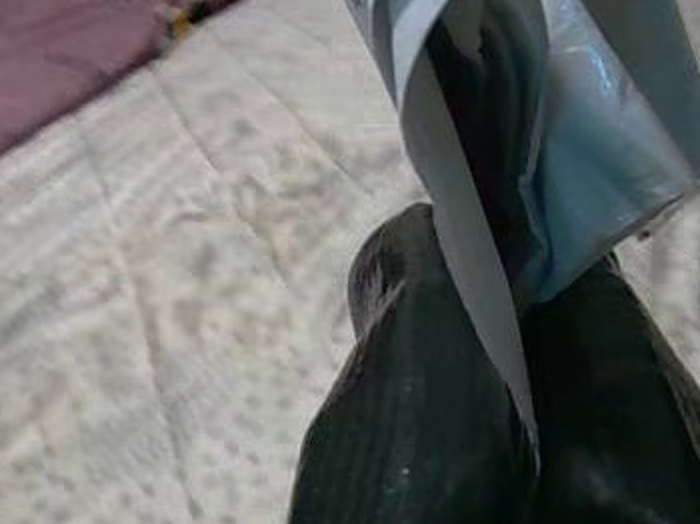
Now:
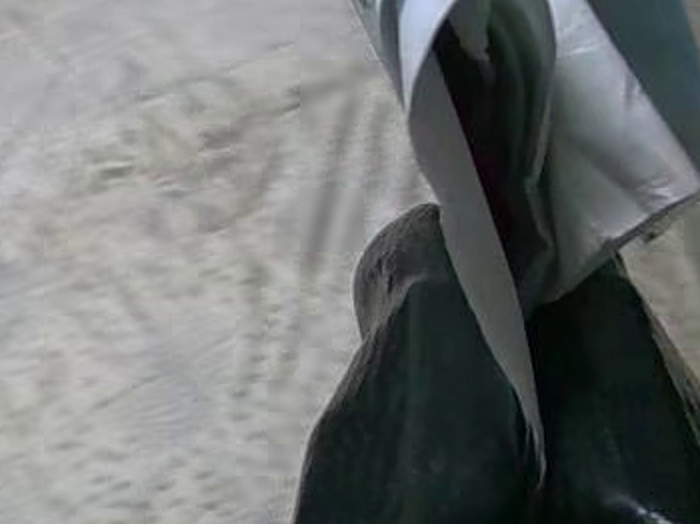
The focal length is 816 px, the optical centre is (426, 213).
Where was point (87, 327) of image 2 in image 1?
[102, 351]
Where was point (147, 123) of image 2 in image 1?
[238, 175]
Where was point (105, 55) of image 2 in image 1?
[225, 119]
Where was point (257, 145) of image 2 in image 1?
[331, 197]
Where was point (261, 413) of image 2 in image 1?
[233, 456]
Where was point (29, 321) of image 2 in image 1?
[54, 341]
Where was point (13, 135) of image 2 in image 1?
[118, 182]
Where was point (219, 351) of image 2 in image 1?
[216, 387]
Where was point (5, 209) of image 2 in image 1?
[82, 242]
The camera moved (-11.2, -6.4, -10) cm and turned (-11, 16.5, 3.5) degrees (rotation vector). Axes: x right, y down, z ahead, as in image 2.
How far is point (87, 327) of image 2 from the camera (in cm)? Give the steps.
Same point in image 1: (102, 351)
Lens distortion: small
Corrected for the turn = (102, 351) rotated by (11, -16.5, -3.5) degrees = (-199, 233)
Parallax in x = -199 - 87 = -286 px
Pixels from centre = -199 - 426 = -625 px
Depth = (focal length * move right - pixels from centre * move ahead) / parallax = (816 * (-11.2) - (-625) * (-10)) / (-286) = (-9139.2 - 6250) / (-286) = -15389.2 / (-286) = 53.8 cm
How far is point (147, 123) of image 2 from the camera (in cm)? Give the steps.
Same point in image 1: (238, 175)
Lens distortion: small
Corrected for the turn = (238, 175) rotated by (11, -16.5, -3.5) degrees = (-53, 20)
Parallax in x = -53 - 147 = -200 px
Pixels from centre = -53 - 426 = -479 px
Depth = (focal length * move right - pixels from centre * move ahead) / parallax = (816 * (-11.2) - (-479) * (-10)) / (-200) = (-9139.2 - 4790) / (-200) = -13929.2 / (-200) = 69.6 cm
